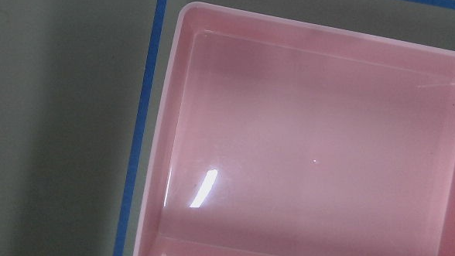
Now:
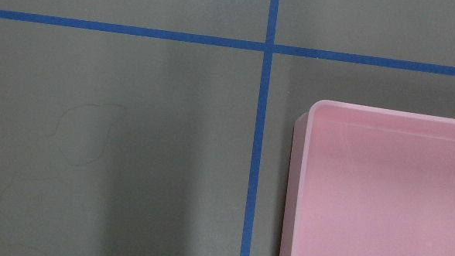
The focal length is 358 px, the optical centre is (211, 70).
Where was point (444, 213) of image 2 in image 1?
[335, 132]
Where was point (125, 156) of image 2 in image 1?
[9, 65]
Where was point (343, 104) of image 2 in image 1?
[216, 8]
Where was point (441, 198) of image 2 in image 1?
[334, 118]
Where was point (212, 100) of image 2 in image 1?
[105, 8]
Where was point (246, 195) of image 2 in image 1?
[137, 108]
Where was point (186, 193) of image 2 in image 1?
[74, 105]
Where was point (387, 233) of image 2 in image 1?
[276, 149]
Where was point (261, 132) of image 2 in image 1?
[156, 45]
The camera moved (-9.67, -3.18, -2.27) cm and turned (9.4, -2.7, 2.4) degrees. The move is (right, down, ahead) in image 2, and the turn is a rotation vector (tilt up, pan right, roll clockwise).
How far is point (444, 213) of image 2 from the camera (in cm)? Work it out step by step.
Match in image 1: (335, 132)
Lens distortion: small
With the camera's turn undone = (335, 132) rotated by (-9.4, 2.7, -2.4) degrees = (364, 191)
Disparity in x = 364 - 444 = -80 px
Pixels from centre = 364 - 211 = 153 px
Depth = (focal length * move right - pixels from centre * move ahead) / disparity = (358 * (-9.67) - 153 * (-2.27)) / (-80) = (-3461.86 - (-347.31)) / (-80) = -3114.55 / (-80) = 38.9 cm
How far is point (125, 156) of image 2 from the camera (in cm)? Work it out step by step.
Match in image 1: (9, 65)
Lens distortion: small
With the camera's turn undone = (9, 65) rotated by (-9.4, 2.7, -2.4) degrees = (29, 132)
Disparity in x = 29 - 125 = -96 px
Pixels from centre = 29 - 211 = -182 px
Depth = (focal length * move right - pixels from centre * move ahead) / disparity = (358 * (-9.67) - (-182) * (-2.27)) / (-96) = (-3461.86 - 413.14) / (-96) = -3875 / (-96) = 40.4 cm
